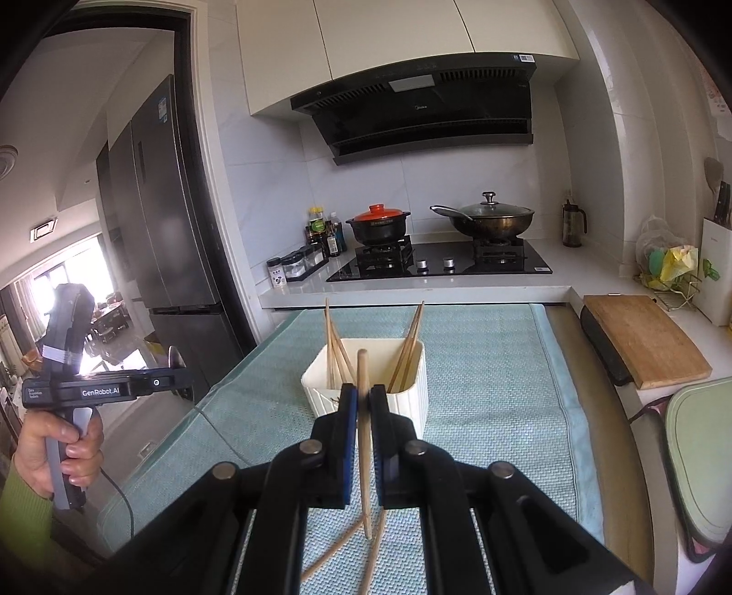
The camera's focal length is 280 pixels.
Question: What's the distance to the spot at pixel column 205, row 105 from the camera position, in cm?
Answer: Looks like 65.3cm.

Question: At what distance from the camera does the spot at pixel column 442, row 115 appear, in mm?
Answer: The spot at pixel column 442, row 115 sits about 858mm away.

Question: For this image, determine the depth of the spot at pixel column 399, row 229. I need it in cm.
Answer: About 102.1cm from the camera.

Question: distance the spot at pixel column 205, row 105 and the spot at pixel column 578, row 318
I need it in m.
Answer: Somewhere around 1.332m.

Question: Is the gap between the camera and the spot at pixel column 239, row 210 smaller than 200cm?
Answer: Yes

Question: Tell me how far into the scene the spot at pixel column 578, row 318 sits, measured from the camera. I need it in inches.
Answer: Roughly 22.5in from the viewpoint.

